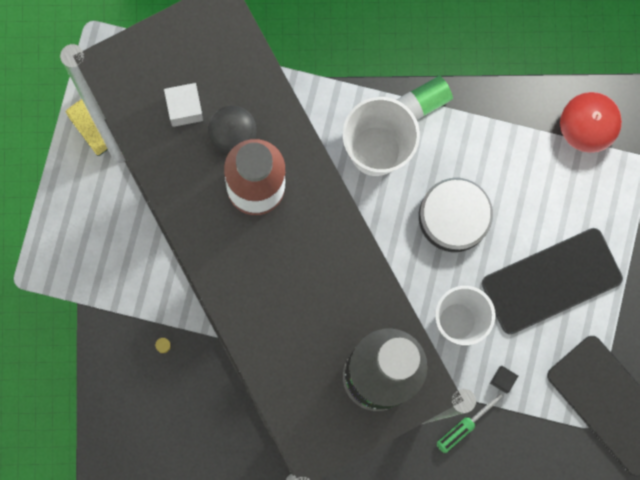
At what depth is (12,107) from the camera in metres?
2.412

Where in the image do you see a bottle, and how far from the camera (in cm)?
[255, 176], 121.0 cm

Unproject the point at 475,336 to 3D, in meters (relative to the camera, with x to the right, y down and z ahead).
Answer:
(0.178, 0.110, 1.704)

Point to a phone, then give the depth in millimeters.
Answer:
(552, 280), 1755 millimeters

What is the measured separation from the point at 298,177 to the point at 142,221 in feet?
1.538

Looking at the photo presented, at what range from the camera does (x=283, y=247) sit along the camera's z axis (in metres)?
1.321

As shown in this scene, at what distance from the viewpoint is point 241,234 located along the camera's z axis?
1322mm

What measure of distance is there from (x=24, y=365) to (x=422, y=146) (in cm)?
87.5

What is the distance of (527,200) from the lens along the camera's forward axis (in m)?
1.777

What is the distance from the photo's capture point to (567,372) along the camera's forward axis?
5.708ft

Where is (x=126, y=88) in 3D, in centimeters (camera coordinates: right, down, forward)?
(-17.3, -13.6, 133.8)

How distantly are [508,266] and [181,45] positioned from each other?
576 mm

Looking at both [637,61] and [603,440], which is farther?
[637,61]

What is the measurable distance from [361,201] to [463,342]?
0.219 meters

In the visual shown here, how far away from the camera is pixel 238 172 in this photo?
1.226m

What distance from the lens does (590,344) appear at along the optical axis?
5.726ft

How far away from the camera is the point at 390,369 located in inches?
42.41

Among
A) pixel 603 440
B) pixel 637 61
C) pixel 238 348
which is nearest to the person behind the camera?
pixel 238 348

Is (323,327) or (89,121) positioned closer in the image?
(323,327)
